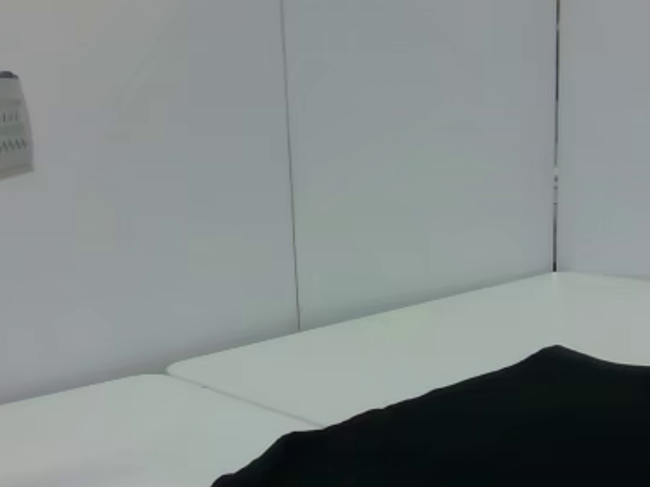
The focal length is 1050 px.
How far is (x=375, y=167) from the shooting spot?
3.674 feet

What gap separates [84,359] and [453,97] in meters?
0.51

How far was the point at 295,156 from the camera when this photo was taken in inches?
41.51

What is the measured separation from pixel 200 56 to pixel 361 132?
0.679ft

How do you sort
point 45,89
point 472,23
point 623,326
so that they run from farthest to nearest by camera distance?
1. point 472,23
2. point 623,326
3. point 45,89

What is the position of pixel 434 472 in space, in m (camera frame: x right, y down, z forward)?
(0.069, 0.145, 0.661)

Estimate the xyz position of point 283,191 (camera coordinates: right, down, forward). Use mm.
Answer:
(-42, -52, 1050)

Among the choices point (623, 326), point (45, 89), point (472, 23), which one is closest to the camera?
point (45, 89)

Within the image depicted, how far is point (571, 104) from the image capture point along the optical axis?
1.26 m

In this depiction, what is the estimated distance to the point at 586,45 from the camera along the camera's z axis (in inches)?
48.51

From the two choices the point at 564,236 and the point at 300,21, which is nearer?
the point at 300,21

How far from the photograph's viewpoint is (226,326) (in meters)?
1.03

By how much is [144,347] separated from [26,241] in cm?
15.4

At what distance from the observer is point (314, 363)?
95.4 centimetres

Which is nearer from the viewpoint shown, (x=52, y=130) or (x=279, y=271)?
(x=52, y=130)

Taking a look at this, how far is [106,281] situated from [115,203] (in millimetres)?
71

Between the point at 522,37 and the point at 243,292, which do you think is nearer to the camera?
the point at 243,292

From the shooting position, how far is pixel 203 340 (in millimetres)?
1012

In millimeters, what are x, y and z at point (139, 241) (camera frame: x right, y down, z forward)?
(-169, -2, 957)

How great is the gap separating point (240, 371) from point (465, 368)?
201mm

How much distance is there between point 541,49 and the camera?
4.104ft

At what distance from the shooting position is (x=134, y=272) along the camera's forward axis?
0.96 metres

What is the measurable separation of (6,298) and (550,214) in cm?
68.9
